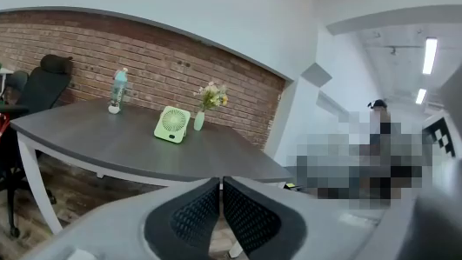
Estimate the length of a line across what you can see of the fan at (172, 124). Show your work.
True size ≈ 13.9 cm
Edges: (158, 120), (186, 128)
Apparent size = √((186 − 158)² + (128 − 120)²) = 29 px
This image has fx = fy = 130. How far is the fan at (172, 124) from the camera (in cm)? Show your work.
Distance from the camera = focal length × true size / apparent size = 130 × 13.9 / 29 = 62.3 cm
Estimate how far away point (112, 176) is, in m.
0.302
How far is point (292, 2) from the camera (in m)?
1.141
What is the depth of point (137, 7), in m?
0.722
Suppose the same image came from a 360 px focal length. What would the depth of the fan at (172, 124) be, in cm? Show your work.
Distance from the camera = focal length × true size / apparent size = 360 × 13.9 / 29 = 172.6 cm
